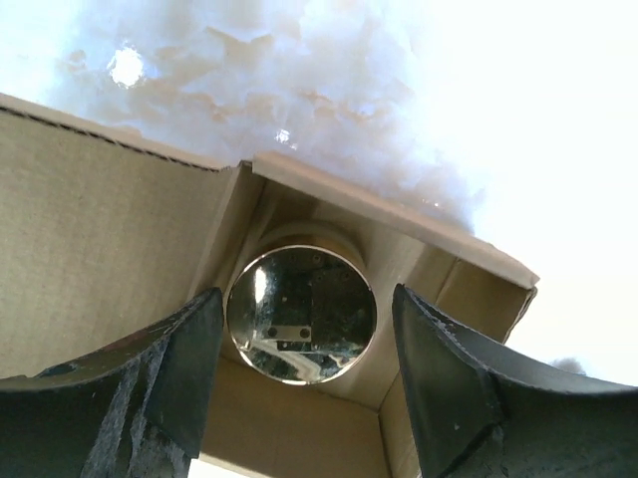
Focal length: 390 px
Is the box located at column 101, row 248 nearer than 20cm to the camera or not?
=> Yes.
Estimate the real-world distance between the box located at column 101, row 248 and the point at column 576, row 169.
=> The distance is about 19.8cm.
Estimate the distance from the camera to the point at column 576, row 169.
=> Estimated at 17.7cm.
